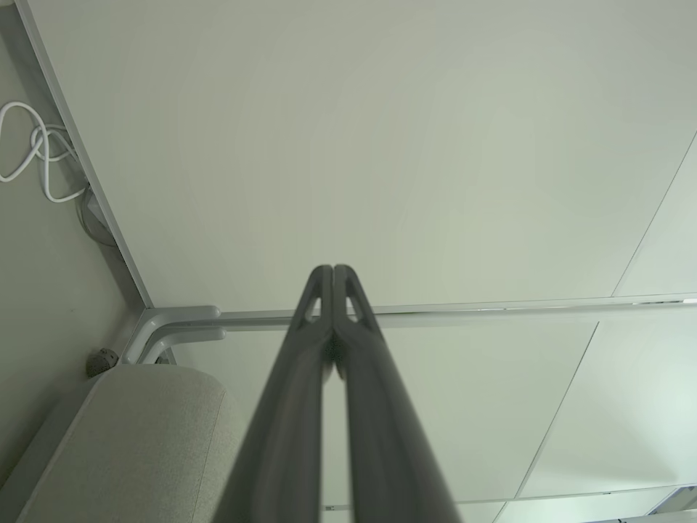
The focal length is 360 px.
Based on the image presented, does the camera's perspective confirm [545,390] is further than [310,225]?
Yes

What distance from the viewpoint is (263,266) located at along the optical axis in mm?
821

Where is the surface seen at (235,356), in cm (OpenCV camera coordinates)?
(-31.7, 26.7, 100.0)

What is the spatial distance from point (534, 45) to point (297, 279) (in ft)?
2.139

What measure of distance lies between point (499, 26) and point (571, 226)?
45.2 cm

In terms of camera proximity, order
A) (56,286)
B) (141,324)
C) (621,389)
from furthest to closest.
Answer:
(621,389), (141,324), (56,286)

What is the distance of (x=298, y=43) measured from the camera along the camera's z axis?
0.559 metres

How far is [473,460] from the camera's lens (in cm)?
135.4

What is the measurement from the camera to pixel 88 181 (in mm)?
744

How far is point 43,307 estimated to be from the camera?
2.086ft

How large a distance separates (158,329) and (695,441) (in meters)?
1.909

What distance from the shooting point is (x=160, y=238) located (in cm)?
76.6

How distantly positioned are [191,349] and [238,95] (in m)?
0.699

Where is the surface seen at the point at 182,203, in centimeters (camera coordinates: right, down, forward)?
(-34.0, -11.9, 71.7)

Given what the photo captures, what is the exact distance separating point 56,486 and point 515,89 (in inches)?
36.93

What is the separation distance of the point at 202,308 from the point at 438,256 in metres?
0.592

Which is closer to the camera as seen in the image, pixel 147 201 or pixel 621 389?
pixel 147 201

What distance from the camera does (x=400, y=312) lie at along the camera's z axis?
0.920 meters

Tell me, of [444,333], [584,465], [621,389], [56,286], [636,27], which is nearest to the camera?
[636,27]

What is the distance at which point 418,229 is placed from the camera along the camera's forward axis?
0.778 meters

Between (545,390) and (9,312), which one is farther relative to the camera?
(545,390)

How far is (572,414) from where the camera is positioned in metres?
1.153

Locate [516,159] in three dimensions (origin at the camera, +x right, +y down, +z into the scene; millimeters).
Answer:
(330, -200, 691)
